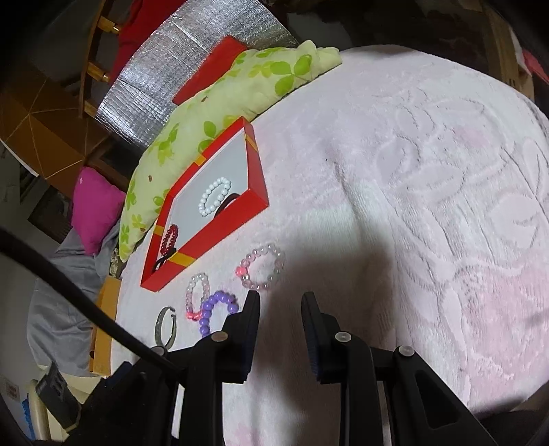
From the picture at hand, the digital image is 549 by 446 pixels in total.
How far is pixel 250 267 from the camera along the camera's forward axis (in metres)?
0.195

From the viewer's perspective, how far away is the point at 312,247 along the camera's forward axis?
0.163 meters

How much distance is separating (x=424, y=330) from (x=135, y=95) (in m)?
1.268

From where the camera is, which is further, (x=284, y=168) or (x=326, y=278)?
(x=284, y=168)

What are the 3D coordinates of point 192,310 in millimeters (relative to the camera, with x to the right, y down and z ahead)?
(-101, 82, 225)

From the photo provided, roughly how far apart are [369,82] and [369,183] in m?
0.216

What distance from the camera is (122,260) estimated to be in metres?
0.630

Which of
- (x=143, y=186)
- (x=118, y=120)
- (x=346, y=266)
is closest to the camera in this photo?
(x=346, y=266)

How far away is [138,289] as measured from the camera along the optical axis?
405 millimetres

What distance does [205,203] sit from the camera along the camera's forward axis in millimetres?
319

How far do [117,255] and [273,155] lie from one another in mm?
763

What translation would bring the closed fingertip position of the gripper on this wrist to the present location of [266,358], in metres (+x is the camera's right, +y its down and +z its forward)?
(-0.010, 0.052, 0.013)

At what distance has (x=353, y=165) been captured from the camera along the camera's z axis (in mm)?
175

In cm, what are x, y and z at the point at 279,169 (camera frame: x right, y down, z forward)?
(0.1, -8.8, 24.6)

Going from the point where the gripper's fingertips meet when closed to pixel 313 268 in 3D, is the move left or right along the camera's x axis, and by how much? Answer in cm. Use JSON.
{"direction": "right", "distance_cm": 2.5}

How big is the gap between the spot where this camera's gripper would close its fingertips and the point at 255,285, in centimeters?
5.6

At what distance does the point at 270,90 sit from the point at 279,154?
21.7cm

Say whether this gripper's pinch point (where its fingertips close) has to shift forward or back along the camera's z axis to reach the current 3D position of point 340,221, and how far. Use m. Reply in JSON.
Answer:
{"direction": "forward", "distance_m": 0.028}

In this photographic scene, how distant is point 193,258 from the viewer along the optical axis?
263 millimetres

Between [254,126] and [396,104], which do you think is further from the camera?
[254,126]

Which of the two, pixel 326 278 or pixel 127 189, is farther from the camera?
pixel 127 189

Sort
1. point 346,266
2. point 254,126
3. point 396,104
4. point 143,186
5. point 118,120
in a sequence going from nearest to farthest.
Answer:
point 346,266, point 396,104, point 254,126, point 143,186, point 118,120

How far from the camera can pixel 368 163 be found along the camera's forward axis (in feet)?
0.544

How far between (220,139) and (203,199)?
0.169 m

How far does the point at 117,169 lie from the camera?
2.760 feet

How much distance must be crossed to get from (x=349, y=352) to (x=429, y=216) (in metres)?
0.105

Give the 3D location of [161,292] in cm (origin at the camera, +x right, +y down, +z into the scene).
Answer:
(-19.5, 8.5, 30.7)
